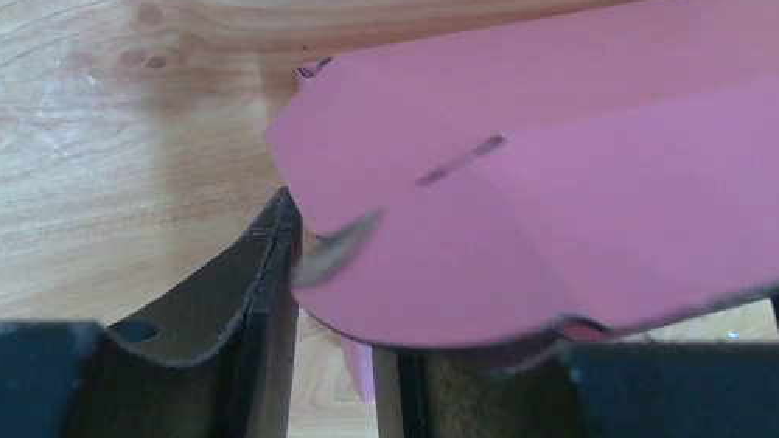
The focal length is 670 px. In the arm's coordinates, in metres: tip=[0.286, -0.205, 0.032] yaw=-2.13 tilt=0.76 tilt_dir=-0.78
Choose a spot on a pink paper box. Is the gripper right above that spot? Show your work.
Pink paper box: at (614, 165)
Spot straight below the gripper: (314, 178)
Offset right in the image ≈ 0.031 m
Offset up in the image ≈ 0.018 m
Image right, in the arm's axes = (cos(yaw), sin(yaw)) = (cos(-2.13), sin(-2.13)) = (-0.531, -0.848)
Image up, in the arm's axes = (-sin(yaw), cos(yaw)) = (0.848, -0.531)
Move = offset right × image right + offset up × image up = 0.031 × (-0.531, -0.848) + 0.018 × (0.848, -0.531) = (-0.001, -0.036) m
New position = tip + move = (0.286, -0.205) + (-0.001, -0.036) = (0.285, -0.241) m
Length of the move = √((-0.001)² + (-0.036)²) = 0.036 m
Lined up (within 0.02 m)? 0.036 ≥ 0.02, so no
